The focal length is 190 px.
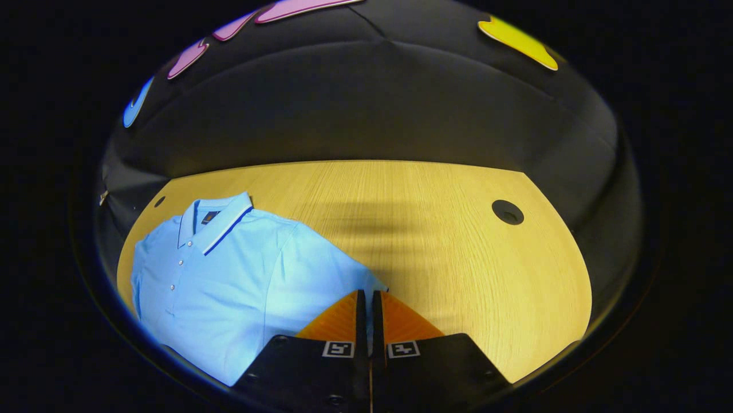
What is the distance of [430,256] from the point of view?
0.582 ft

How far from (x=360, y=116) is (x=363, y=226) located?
0.183 metres

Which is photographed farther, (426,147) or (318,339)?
(426,147)

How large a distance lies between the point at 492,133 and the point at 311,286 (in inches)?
14.20

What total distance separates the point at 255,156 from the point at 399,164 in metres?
0.292

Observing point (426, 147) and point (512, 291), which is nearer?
point (512, 291)

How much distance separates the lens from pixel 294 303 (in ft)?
0.464

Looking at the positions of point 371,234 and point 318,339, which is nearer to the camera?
point 318,339

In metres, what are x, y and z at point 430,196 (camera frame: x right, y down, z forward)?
(0.091, -0.024, 0.251)

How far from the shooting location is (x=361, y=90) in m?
0.200

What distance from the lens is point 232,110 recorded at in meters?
0.204

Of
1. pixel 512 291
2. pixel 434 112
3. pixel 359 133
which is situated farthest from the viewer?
pixel 359 133

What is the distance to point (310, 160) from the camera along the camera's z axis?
1.096ft

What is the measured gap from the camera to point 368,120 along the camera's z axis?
0.248 metres

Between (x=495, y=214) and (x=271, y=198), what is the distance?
1.106ft

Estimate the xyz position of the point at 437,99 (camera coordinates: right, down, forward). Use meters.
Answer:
(0.100, -0.179, 0.201)

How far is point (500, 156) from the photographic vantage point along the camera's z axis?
0.905ft

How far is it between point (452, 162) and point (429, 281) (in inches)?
10.21

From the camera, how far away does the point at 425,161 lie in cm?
31.9

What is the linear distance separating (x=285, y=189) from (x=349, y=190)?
10.8 cm

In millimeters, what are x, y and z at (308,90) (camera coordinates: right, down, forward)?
(-82, -192, 196)

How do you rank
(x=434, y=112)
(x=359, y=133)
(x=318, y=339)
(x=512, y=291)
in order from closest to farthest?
(x=318, y=339) < (x=512, y=291) < (x=434, y=112) < (x=359, y=133)

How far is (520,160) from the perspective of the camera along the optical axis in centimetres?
27.0
